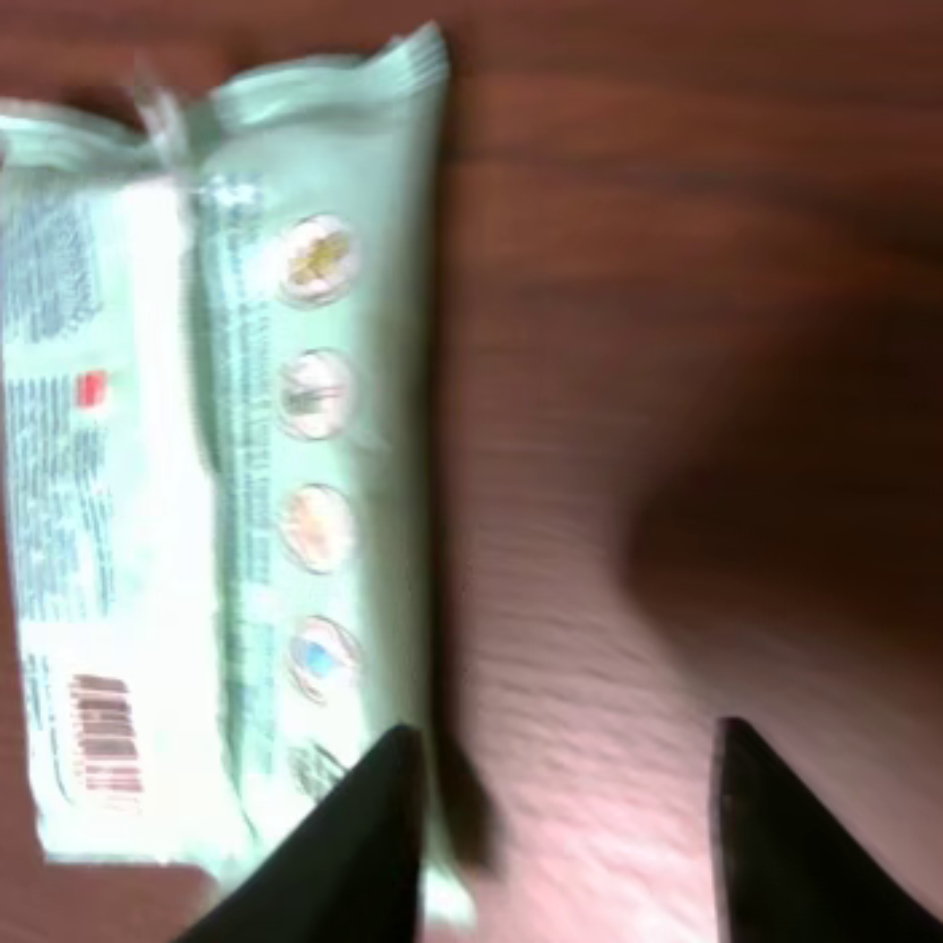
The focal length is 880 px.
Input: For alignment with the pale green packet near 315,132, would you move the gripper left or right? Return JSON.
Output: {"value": "left"}
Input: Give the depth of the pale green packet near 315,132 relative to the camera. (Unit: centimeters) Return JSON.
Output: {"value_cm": 12.7}
